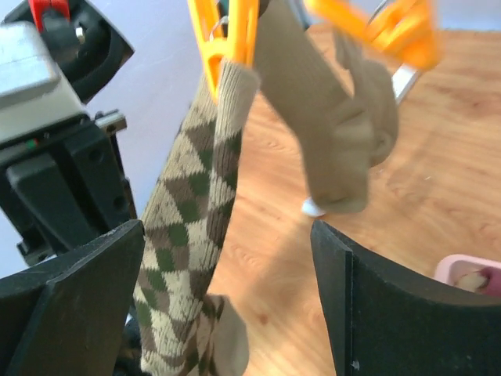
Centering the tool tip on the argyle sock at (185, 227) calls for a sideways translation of 0.02 metres to the left.
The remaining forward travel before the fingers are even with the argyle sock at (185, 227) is 0.01 metres.
